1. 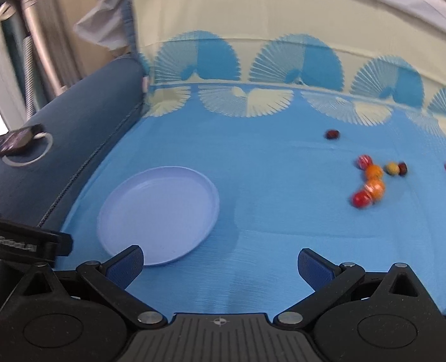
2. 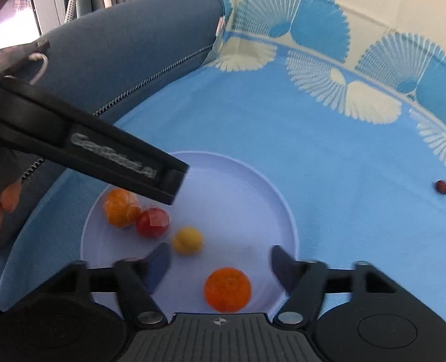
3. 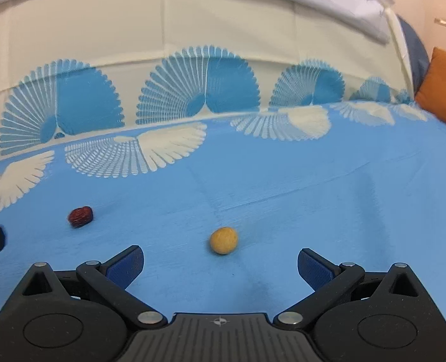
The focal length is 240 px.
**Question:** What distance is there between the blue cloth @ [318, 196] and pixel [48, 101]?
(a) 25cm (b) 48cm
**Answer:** b

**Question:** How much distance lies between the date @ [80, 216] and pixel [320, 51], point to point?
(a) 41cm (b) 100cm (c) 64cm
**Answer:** c

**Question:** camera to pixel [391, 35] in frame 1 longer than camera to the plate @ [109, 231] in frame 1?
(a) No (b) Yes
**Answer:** b

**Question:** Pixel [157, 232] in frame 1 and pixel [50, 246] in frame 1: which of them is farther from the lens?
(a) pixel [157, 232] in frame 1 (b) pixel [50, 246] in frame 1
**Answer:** a

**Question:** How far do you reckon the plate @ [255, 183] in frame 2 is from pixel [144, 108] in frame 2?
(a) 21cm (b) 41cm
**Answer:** a

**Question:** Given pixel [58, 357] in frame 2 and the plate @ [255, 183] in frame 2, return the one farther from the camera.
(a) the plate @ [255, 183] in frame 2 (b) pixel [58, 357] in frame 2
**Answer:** a

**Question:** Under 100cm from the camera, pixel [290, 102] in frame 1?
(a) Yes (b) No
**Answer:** a

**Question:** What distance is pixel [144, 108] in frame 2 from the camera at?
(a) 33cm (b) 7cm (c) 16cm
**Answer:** a

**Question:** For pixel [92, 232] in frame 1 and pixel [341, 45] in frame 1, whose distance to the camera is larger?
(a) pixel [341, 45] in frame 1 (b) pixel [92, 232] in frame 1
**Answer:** a

